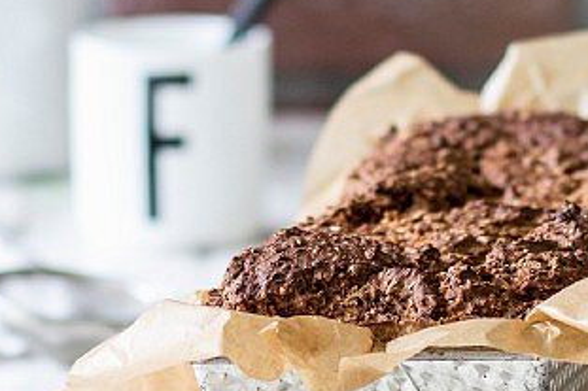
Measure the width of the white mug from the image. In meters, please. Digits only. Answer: 0.08
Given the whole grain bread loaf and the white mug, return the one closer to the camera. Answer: whole grain bread loaf
